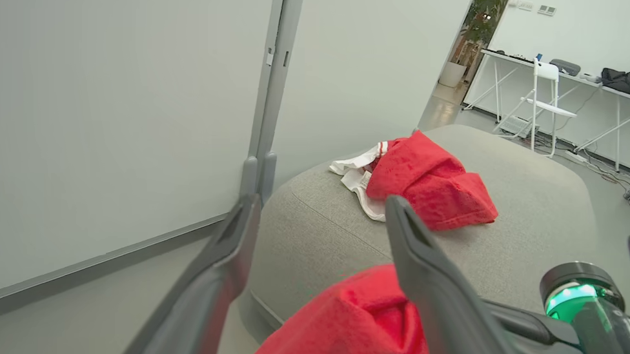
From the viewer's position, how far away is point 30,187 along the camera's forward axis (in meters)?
0.468

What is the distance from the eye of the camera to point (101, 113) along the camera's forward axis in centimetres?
49.9

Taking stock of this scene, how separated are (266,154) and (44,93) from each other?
0.487 meters

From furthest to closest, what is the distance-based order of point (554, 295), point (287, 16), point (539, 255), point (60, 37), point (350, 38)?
point (350, 38) → point (287, 16) → point (539, 255) → point (60, 37) → point (554, 295)

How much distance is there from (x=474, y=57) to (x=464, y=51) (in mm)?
161

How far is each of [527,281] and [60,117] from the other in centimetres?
70.5

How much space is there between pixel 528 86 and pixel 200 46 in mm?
4145

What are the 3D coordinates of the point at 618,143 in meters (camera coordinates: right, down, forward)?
(3.161, -0.353, 3.187)

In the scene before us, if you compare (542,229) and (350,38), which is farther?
(350,38)

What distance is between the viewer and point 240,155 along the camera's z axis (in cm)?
77.7

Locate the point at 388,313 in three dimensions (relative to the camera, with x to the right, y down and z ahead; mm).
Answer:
(35, 64, 145)

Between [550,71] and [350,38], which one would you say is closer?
[350,38]

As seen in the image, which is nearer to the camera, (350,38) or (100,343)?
(100,343)

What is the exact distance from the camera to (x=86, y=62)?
452 millimetres

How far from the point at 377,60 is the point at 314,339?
1.021 metres

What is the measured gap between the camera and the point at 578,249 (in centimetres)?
53.2

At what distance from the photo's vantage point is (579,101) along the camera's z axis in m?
3.337

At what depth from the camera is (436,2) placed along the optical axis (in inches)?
44.56

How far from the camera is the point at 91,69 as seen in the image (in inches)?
18.14

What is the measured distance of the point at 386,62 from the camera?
3.525 ft

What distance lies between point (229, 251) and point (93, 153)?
0.559 metres

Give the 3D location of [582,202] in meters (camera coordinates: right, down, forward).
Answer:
(0.679, 0.065, 0.780)

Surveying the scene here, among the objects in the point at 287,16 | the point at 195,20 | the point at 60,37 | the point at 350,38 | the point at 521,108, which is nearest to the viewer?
the point at 60,37
